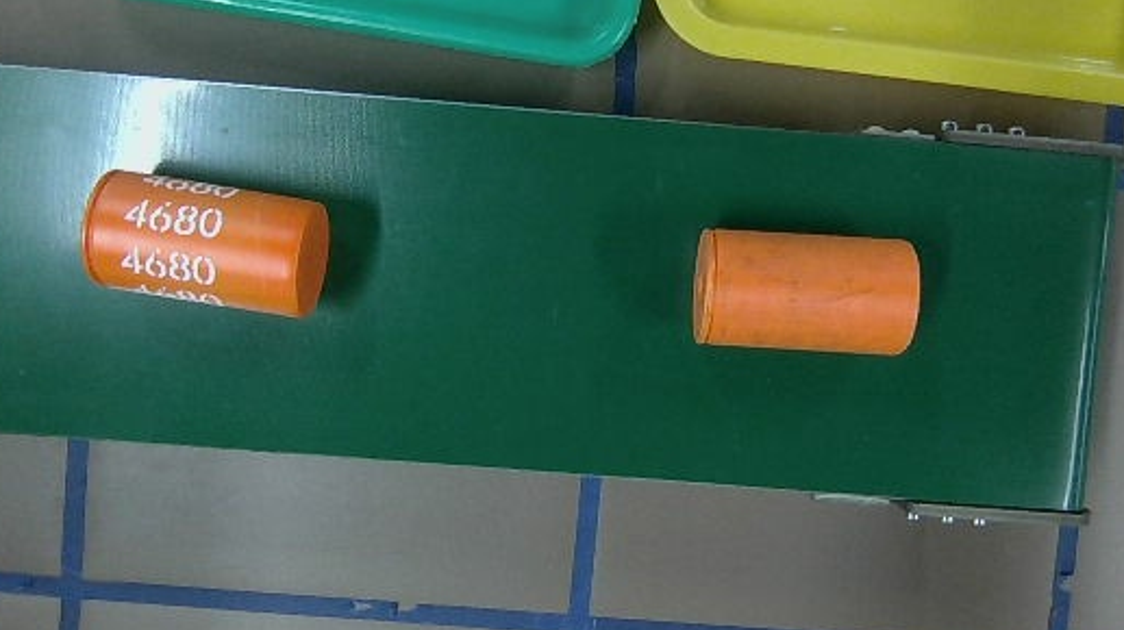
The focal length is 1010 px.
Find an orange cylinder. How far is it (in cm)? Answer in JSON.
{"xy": [170, 237], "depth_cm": 38.6}
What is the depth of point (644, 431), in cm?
42.2
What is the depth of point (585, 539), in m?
0.495
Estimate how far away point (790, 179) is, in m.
0.417
